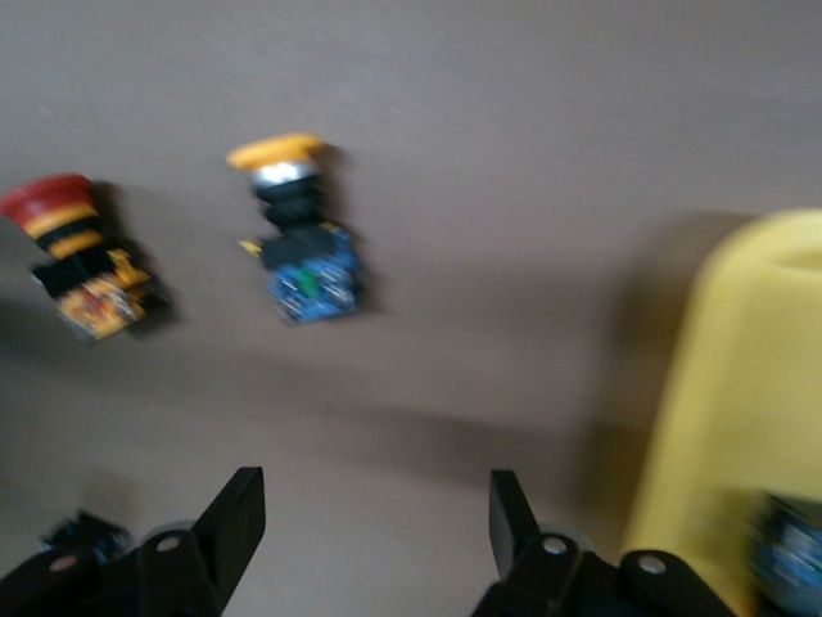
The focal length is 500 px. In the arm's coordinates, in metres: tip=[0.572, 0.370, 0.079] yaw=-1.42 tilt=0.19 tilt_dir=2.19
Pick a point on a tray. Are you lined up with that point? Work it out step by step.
Tray: at (732, 426)
Where the gripper would land: (419, 395)
Error right in the picture ≈ 0.145 m
Error up in the picture ≈ -0.008 m
Picture right, in the arm's axes = (cos(yaw), sin(yaw)) = (cos(-1.42), sin(-1.42)) = (0.150, -0.989)
Picture up, in the arm's axes = (-sin(yaw), cos(yaw)) = (0.989, 0.150)
Move = error right × picture right + error up × picture up = 0.145 × (0.150, -0.989) + (-0.008) × (0.989, 0.150) = (0.014, -0.145) m
New position = tip + move = (0.572, 0.370) + (0.014, -0.145) = (0.586, 0.225) m
Length of the move = √(0.014² + (-0.145)²) = 0.146 m
Lined up (within 0.02 m)? 0.146 ≥ 0.02, so no
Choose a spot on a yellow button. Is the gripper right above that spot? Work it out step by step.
Yellow button: at (297, 230)
Where the gripper would land: (419, 395)
Error right in the picture ≈ -0.046 m
Error up in the picture ≈ 0.083 m
Picture right, in the arm's axes = (cos(yaw), sin(yaw)) = (cos(-1.42), sin(-1.42)) = (0.150, -0.989)
Picture up, in the arm's axes = (-sin(yaw), cos(yaw)) = (0.989, 0.150)
Move = error right × picture right + error up × picture up = -0.046 × (0.150, -0.989) + 0.083 × (0.989, 0.150) = (0.075, 0.058) m
New position = tip + move = (0.572, 0.370) + (0.075, 0.058) = (0.647, 0.428) m
Length of the move = √(0.075² + 0.058²) = 0.095 m
Lined up (within 0.02 m)? 0.095 ≥ 0.02, so no
